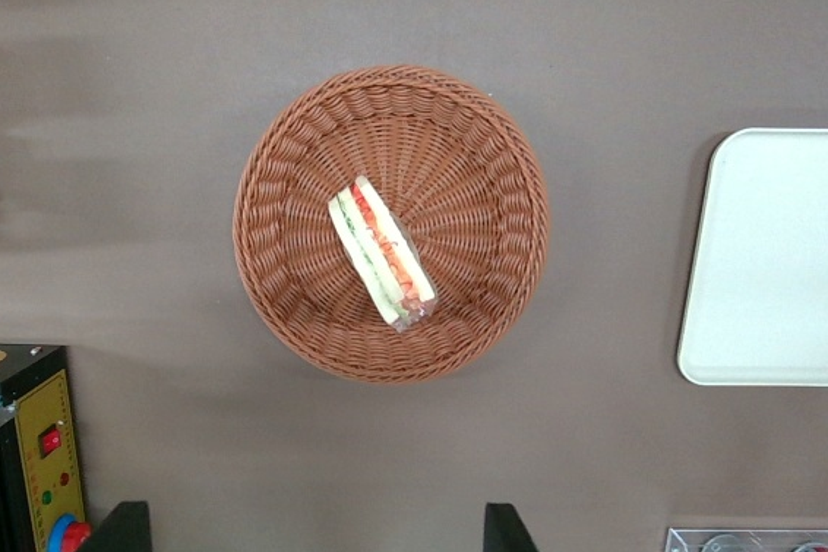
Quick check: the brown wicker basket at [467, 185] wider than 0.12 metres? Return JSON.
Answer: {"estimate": true}
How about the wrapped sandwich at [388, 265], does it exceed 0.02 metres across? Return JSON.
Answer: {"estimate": true}
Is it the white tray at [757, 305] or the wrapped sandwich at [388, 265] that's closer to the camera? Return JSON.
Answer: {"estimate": "wrapped sandwich"}
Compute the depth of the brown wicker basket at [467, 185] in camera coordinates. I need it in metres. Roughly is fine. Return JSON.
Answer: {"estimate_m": 0.55}
